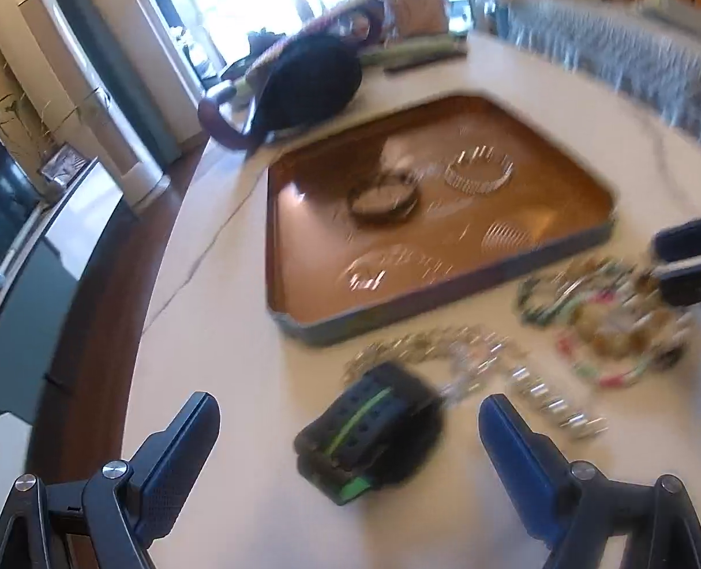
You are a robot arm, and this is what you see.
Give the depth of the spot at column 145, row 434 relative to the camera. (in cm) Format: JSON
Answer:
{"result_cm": 20.4}
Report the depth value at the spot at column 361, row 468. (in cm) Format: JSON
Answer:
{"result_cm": 11.1}
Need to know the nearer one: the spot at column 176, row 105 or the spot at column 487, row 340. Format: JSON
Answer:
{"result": "spot at column 487, row 340"}
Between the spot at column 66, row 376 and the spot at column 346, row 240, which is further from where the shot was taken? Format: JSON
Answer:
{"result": "spot at column 66, row 376"}
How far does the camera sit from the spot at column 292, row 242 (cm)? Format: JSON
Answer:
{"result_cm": 28.3}
